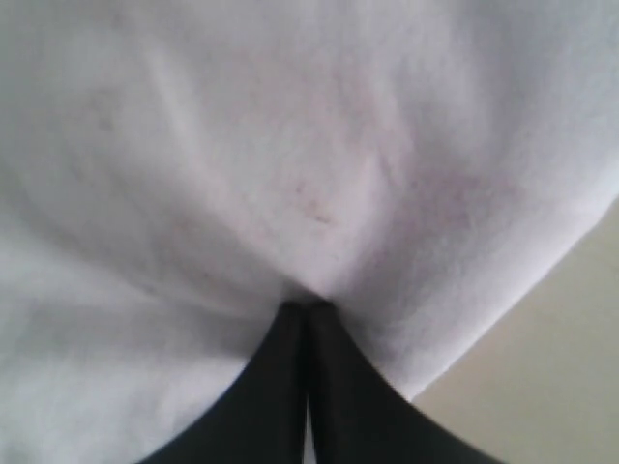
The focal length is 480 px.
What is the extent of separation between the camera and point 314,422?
0.100m

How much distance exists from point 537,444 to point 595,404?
20 mm

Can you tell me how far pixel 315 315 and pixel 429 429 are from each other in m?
0.044

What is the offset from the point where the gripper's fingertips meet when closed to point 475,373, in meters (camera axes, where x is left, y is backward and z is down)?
(-0.046, -0.010, 0.012)

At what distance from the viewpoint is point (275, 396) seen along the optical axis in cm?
7.7

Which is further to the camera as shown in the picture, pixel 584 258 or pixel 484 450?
pixel 484 450

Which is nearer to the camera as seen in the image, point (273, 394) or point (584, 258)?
point (273, 394)

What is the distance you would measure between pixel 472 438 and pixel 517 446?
13mm

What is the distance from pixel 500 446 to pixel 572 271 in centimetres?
5.8

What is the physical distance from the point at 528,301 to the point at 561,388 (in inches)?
1.12

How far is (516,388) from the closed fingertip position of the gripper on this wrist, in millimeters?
60

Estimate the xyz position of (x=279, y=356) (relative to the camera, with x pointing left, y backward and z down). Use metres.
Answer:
(0.006, -0.090, 0.027)

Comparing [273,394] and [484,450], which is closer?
[273,394]

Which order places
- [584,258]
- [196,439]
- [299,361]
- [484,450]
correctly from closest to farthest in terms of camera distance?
1. [196,439]
2. [299,361]
3. [584,258]
4. [484,450]

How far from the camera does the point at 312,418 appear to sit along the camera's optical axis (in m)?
0.102

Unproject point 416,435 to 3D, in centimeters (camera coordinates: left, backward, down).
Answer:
(-1.5, -6.5, 3.0)

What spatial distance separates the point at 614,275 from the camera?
4.51 inches

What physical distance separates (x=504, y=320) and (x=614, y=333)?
0.086ft

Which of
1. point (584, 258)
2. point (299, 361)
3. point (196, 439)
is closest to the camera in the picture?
point (196, 439)

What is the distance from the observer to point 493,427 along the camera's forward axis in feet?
0.446

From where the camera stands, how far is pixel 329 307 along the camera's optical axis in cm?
11.3

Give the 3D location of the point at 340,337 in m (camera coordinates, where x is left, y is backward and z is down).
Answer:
(-0.007, -0.096, 0.026)

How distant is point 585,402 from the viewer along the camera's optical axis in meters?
0.129

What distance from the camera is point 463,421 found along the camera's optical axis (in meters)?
0.137

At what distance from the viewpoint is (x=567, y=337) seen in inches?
4.82
